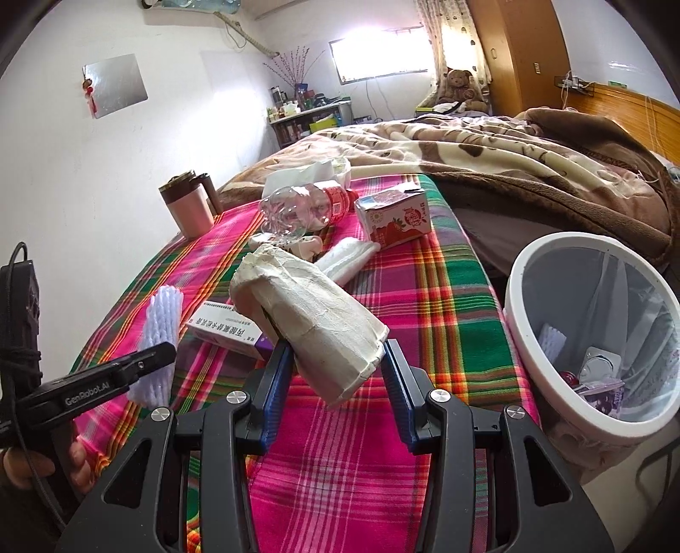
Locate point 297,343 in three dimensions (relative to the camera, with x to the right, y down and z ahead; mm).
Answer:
(-15, 26, 107)

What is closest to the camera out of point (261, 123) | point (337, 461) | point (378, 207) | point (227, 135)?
point (337, 461)

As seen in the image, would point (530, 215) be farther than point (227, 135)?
No

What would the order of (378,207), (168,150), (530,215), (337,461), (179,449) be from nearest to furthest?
(179,449) → (337,461) → (378,207) → (530,215) → (168,150)

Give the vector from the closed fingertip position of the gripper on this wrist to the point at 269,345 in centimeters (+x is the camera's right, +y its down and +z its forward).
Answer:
(-4.7, 0.9, 5.2)

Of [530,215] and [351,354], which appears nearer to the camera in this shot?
[351,354]

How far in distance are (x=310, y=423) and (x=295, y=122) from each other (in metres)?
2.661

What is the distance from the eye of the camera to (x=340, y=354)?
3.91 inches

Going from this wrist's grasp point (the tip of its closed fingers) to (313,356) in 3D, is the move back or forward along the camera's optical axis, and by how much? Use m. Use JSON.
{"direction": "back", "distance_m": 0.026}

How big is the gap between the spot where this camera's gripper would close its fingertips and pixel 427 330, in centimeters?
8.6

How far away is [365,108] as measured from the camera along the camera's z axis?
2.201 meters

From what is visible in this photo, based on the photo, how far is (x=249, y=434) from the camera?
0.064 m

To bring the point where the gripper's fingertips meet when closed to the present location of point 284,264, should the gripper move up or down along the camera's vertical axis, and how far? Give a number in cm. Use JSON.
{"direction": "up", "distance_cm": 4.5}

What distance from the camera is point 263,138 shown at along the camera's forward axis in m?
2.060

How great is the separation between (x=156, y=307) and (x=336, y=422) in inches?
7.10

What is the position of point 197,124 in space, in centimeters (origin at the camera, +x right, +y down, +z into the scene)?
(-91.9, -106.7, 136.3)

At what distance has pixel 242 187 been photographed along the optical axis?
2.406ft

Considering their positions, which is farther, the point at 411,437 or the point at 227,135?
the point at 227,135

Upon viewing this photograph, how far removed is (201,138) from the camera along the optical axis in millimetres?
1418

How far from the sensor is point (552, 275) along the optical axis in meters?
0.215

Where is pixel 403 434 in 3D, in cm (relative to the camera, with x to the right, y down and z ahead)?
(2.3, 4.9, 7.3)

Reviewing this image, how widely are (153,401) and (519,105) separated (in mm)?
2278

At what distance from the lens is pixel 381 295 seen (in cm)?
22.3

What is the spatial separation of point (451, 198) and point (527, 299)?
0.307 m

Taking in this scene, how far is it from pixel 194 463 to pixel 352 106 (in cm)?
283.6

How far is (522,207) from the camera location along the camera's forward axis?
39.3 centimetres
